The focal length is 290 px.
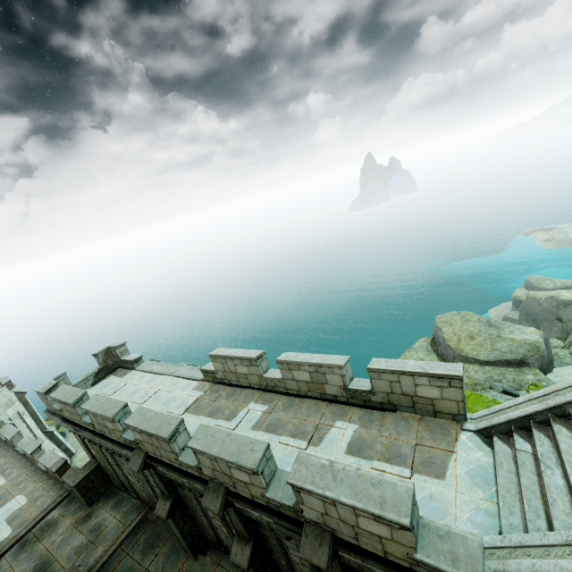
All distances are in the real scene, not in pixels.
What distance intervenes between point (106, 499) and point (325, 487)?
46.5 ft

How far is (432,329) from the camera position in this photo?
194ft

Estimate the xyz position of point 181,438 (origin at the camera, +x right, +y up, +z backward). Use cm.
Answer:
(-292, -427, -802)

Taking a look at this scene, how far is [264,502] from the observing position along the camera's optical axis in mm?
6453

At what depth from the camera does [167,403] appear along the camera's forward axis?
1139 centimetres

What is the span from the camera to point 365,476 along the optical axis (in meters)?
5.09

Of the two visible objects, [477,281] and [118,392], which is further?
[477,281]

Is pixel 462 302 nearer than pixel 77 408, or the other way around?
pixel 77 408

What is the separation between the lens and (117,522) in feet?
40.6

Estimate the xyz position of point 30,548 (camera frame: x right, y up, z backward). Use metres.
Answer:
(-11.05, -11.36, -12.39)

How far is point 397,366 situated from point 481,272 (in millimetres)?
74003

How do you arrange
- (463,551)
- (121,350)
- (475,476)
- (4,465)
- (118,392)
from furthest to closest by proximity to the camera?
(4,465), (121,350), (118,392), (475,476), (463,551)

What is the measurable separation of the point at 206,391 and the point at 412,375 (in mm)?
7863

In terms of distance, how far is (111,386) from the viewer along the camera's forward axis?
1406cm

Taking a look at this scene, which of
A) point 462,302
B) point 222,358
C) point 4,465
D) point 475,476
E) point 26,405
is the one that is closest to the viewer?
point 475,476

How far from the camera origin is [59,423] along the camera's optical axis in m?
13.5

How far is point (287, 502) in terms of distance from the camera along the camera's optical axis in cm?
595

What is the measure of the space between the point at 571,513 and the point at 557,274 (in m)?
65.5

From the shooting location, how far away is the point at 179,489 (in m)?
9.71

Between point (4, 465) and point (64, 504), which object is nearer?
point (64, 504)

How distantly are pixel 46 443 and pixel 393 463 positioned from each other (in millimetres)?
36579

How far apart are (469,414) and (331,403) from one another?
3.66 meters

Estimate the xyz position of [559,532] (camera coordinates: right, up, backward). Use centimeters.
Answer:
(397, -357, -415)
